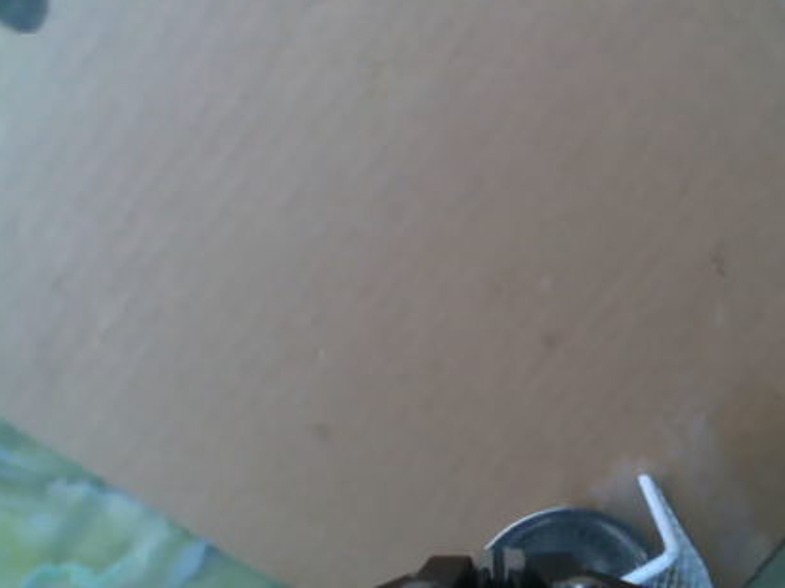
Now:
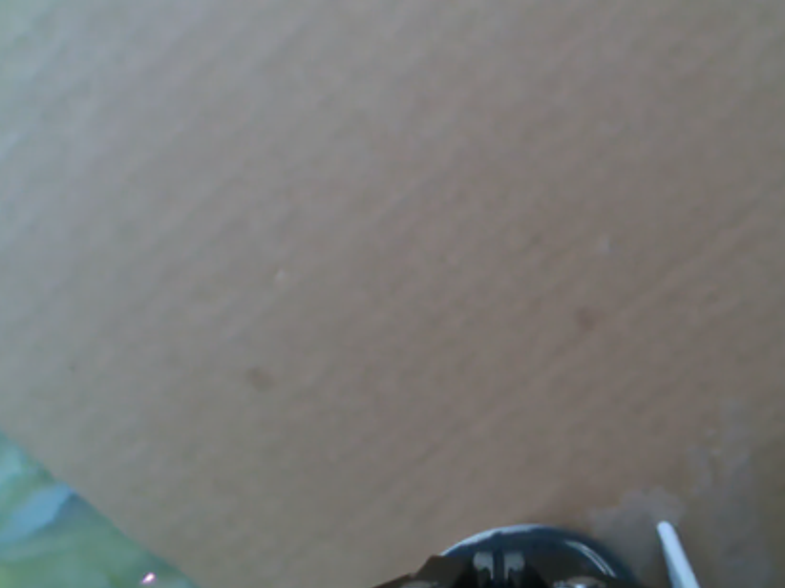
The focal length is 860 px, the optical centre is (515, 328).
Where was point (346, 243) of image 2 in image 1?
[361, 322]
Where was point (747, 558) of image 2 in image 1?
[730, 503]
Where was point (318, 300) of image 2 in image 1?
[350, 367]
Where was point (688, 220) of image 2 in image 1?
[605, 251]
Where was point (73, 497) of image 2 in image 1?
[209, 547]
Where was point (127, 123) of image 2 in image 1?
[196, 273]
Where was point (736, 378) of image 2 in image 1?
[677, 362]
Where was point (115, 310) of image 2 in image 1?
[213, 403]
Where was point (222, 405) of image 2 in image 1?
[300, 458]
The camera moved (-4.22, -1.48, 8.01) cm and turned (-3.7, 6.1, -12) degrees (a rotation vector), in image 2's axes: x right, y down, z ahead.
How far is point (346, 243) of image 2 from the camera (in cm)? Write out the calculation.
Match in image 1: (361, 322)
Lens distortion: small
With the camera's turn undone = (361, 322) rotated by (3.7, -6.1, 12) degrees = (275, 223)
Disparity in x = 275 - 346 = -71 px
Pixels from centre = 275 - 515 = -240 px
Depth = (focal length · move right - pixels from centre · move ahead) / disparity = (860 · (-4.22) - (-240) · 8.01) / (-71) = (-3629.2 - (-1922.4)) / (-71) = -1706.8 / (-71) = 24.0 cm
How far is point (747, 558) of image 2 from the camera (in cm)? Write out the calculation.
Match in image 1: (730, 503)
Lens distortion: small
With the camera's turn undone = (730, 503) rotated by (3.7, -6.1, 12) degrees = (600, 474)
Disparity in x = 600 - 747 = -147 px
Pixels from centre = 600 - 515 = 85 px
Depth = (focal length · move right - pixels from centre · move ahead) / disparity = (860 · (-4.22) - 85 · 8.01) / (-147) = (-3629.2 - 680.85) / (-147) = -4310.05 / (-147) = 29.3 cm
